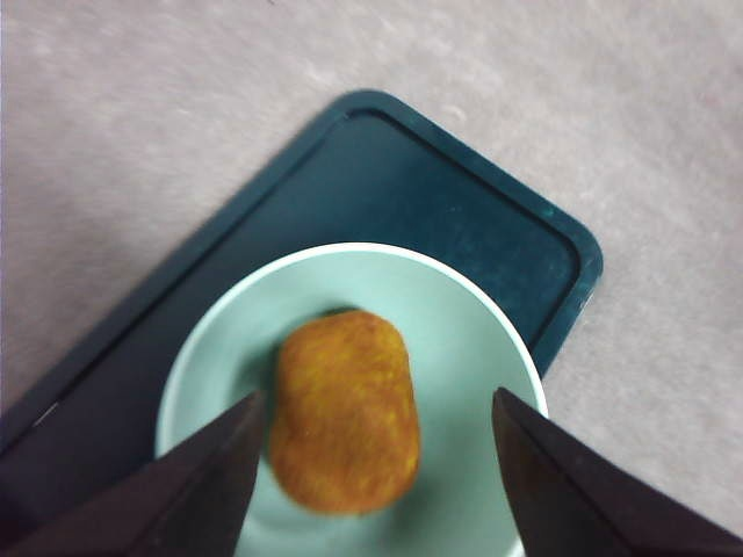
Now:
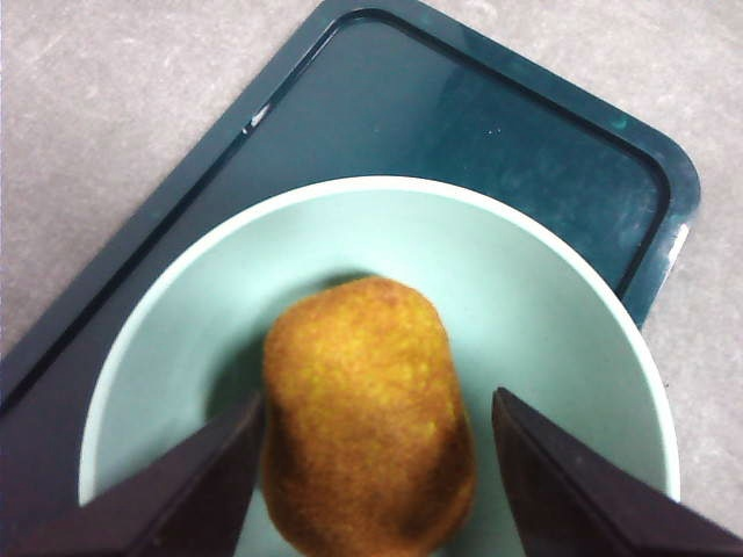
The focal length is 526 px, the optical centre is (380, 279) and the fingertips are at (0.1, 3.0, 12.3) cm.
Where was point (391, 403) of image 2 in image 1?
[366, 397]
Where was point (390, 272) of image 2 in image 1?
[372, 308]
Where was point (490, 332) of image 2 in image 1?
[439, 355]
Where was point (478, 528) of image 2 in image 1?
[421, 489]
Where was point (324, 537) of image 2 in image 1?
[313, 487]
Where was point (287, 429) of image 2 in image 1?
[294, 411]
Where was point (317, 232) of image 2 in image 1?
[323, 278]
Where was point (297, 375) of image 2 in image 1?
[303, 374]
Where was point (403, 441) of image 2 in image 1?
[372, 423]
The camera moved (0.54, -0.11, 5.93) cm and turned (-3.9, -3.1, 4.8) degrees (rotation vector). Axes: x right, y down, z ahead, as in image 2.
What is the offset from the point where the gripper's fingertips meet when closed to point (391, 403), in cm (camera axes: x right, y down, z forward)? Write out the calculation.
In image 1: (366, 397)
Lens distortion: small
Corrected for the turn = (366, 397) rotated by (3.9, 3.1, -4.8) degrees = (403, 360)
Disparity in y = 360 − 403 = -43 px
Pixels from centre = 360 − 279 = 81 px
Depth = (focal length × move down − pixels from centre × move ahead) / disparity = (526 × (-0.11) − 81 × 5.93) / (-43) = (-57.86 − 480.33) / (-43) = -538.19 / (-43) = 12.5 cm
Right of the camera = (x − centre x) × depth / focal length = (391 − 380) × 12.5 / 526 = 0.3 cm
Down from the camera = (y − centre y) × depth / focal length = (403 − 279) × 12.5 / 526 = 2.9 cm
Offset = (right, down, depth) − fingertips = (0.3, 2.9, 12.5) − (0.1, 3.0, 12.3) = (0.2, -0.1, 0.2) cm
If I closed now, would that point be between the fingertips? yes
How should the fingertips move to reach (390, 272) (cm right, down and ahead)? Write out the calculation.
In image 1: (372, 308)
Lens distortion: small
Corrected for the turn = (372, 308) rotated by (3.9, 3.1, -4.8) degrees = (401, 272)
Disparity in x = 401 − 390 = 11 px
Pixels from centre = 401 − 380 = 21 px
Depth = (focal length × move right − pixels from centre × move ahead) / disparity = (526 × 0.54 − 21 × 5.93) / 11 = (284.04 − 124.53) / 11 = 159.51 / 11 = 14.5 cm
Right of the camera = (x − centre x) × depth / focal length = (390 − 380) × 14.5 / 526 = 0.3 cm
Down from the camera = (y − centre y) × depth / focal length = (272 − 279) × 14.5 / 526 = -0.2 cm
Offset = (right, down, depth) − fingertips = (0.3, -0.2, 14.5) − (0.1, 3.0, 12.3) = (0.2, -3.2, 2.2) cm
If I closed now, would that point be between the fingertips? no
